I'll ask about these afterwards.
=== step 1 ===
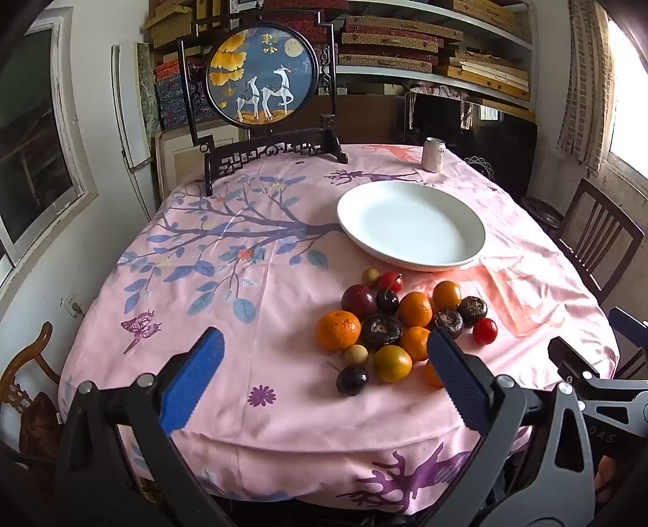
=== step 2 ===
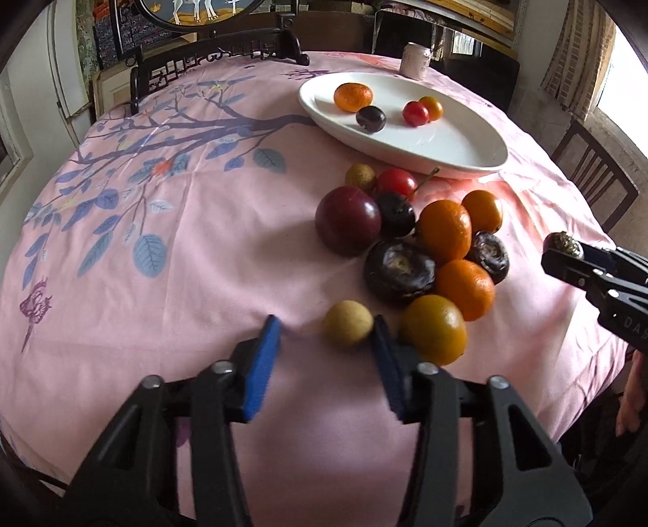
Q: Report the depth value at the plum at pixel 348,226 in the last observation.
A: 136 mm
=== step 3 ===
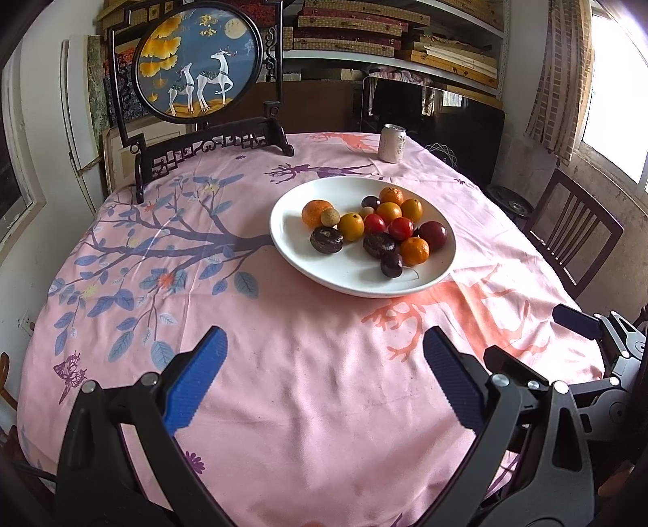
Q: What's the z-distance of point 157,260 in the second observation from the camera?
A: 139 mm
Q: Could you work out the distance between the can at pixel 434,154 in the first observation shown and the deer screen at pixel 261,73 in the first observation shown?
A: 500 mm
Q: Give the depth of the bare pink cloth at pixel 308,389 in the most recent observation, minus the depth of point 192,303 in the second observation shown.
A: 70 mm
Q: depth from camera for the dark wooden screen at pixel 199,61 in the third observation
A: 361 mm
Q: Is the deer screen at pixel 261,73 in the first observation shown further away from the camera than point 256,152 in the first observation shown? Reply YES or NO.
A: NO
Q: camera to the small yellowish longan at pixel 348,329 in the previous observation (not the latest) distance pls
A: 108 mm
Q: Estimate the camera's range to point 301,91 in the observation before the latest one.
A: 226 mm
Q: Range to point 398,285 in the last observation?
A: 278 mm
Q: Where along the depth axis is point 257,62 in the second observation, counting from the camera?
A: 423 mm
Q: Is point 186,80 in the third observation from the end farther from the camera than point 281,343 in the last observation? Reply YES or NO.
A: YES
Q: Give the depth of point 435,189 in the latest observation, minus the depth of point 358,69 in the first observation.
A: -578 mm
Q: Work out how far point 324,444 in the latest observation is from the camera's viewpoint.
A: 158 mm
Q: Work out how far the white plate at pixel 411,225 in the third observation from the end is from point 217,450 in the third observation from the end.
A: 416 mm
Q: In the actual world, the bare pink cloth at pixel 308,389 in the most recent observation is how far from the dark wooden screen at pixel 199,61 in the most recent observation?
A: 619 mm
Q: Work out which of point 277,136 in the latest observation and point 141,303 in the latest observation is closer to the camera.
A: Point 141,303 in the latest observation
